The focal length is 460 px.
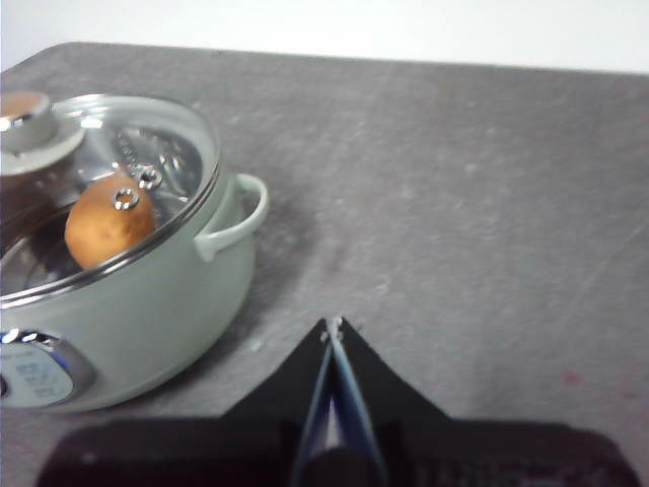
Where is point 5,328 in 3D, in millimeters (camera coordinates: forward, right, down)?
(249, -178, 47)

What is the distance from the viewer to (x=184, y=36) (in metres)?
0.840

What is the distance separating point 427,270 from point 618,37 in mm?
480

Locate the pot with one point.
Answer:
[122,293]

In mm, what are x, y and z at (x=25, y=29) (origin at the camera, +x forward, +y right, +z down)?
(931, -627, -434)

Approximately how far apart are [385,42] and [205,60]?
316 mm

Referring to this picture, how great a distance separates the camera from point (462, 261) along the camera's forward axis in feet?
1.383

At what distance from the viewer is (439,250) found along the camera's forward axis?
435 millimetres

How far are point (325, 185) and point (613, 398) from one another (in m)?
0.335

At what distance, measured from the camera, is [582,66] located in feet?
2.192

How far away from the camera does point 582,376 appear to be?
33.4 centimetres

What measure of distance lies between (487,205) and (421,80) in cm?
29.5

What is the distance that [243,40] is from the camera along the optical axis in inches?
31.80

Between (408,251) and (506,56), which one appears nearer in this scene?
(408,251)

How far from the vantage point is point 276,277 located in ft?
1.398

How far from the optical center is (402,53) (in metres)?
0.736

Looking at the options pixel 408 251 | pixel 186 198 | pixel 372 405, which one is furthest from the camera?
pixel 408 251

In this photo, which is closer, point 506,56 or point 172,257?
point 172,257
